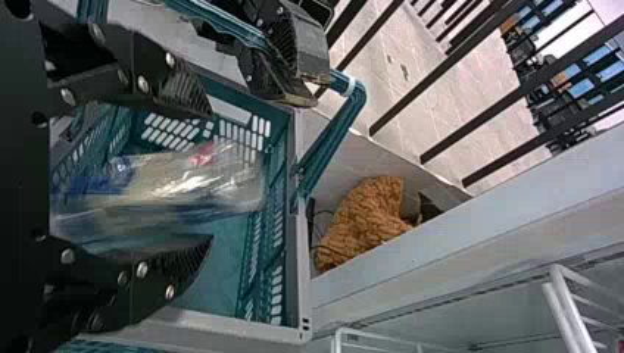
[INFO] pixel (483, 184) z distance from camera: 1.55 metres.
[INFO] pixel (412, 280) z distance from camera: 0.31 metres.
[INFO] pixel (490, 97) z distance from camera: 2.51 metres.
[INFO] pixel (585, 84) z distance from camera: 4.12 metres.
[INFO] pixel (112, 81) z distance from camera: 0.12 metres.
[INFO] pixel (424, 41) z distance from camera: 2.33 metres.
[INFO] pixel (505, 325) depth (from camera): 0.44 metres.
